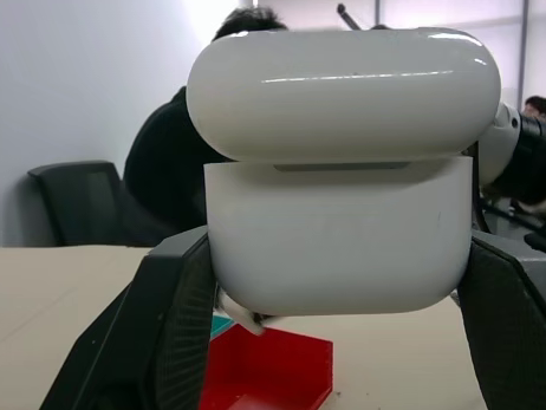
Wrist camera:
**How far into the scene is the spot at pixel (242,129), counting from the camera? Give it in inches. Answer in JSON.**
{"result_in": 3.0}

**In this picture, how far from the camera is the spot at pixel (255,303)? Give it in inches. Answer in JSON.**
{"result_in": 3.5}

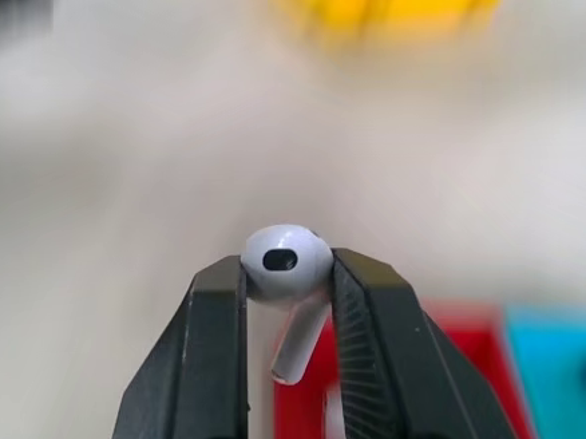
**How far into the scene is the spot at pixel (299,28), counting from the camera? Give it in inches. Answer in JSON.**
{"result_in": 14.6}

**In this picture, how far from the camera is the spot at pixel (297,307)? Give it in inches. Answer in JSON.**
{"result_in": 4.2}

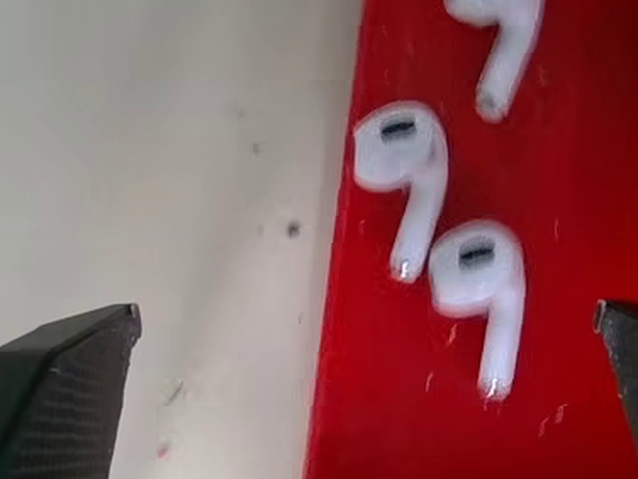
**How far into the scene is the spot at pixel (324,301), counting from the camera? Give it in inches. Answer in JSON.**
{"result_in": 6.3}

**In this picture, how far from the camera is the spot at pixel (363,272)? Give it in inches. Answer in JSON.**
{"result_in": 6.3}

